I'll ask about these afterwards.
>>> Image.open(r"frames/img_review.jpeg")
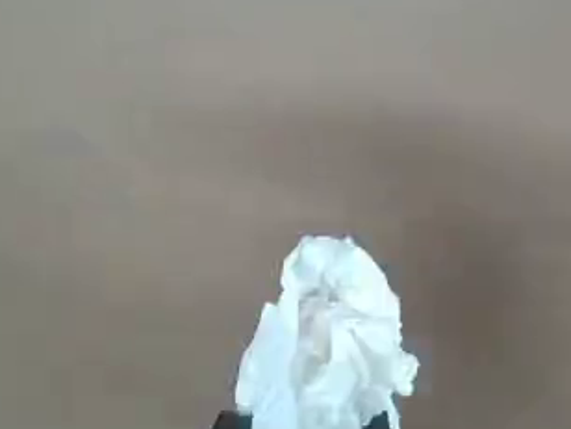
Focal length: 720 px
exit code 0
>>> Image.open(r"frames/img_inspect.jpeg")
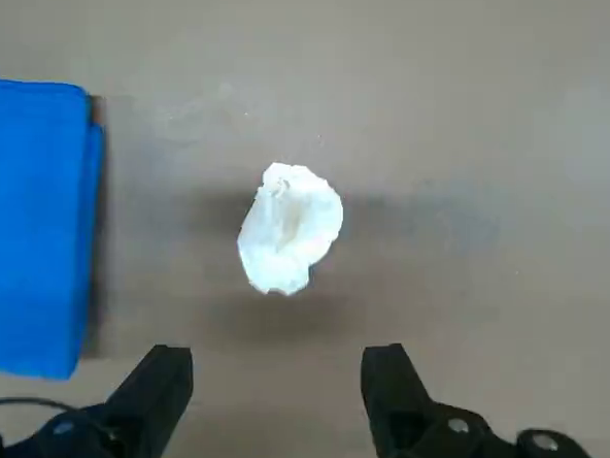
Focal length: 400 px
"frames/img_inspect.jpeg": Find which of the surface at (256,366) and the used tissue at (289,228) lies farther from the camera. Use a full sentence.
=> Depth comparison of the surface at (256,366) and the used tissue at (289,228): the farther is the surface at (256,366).
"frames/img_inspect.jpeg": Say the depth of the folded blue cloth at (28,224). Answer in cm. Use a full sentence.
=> Relative to the camera, the folded blue cloth at (28,224) sits at a depth of 23.9 cm.
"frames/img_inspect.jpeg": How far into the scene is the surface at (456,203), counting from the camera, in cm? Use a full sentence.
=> Seen from the camera, the surface at (456,203) lies at a depth of 28.8 cm.
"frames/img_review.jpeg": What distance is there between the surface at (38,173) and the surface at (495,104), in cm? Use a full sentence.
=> The distance from the surface at (38,173) to the surface at (495,104) is 22.0 cm.
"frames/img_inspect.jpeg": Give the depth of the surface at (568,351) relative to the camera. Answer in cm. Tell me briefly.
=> The depth of the surface at (568,351) is 31.4 cm.
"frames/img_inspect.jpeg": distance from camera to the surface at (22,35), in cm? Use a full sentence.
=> Seen from the camera, the surface at (22,35) lies at a depth of 24.9 cm.
